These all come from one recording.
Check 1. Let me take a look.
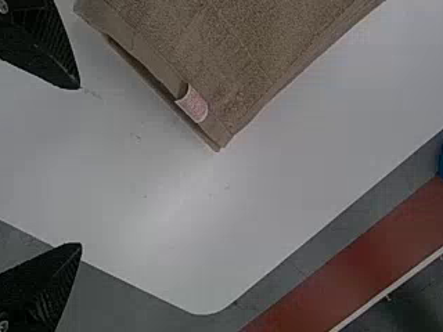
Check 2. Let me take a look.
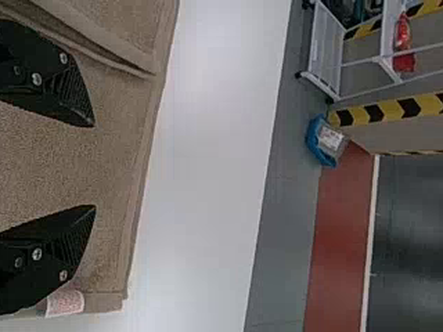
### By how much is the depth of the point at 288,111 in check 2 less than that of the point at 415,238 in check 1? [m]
0.32 m.

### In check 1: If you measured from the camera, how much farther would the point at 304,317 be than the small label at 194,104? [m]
~1.99 m.

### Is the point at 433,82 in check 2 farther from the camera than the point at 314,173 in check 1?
Yes.

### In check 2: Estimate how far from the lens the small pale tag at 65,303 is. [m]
~0.22 m.

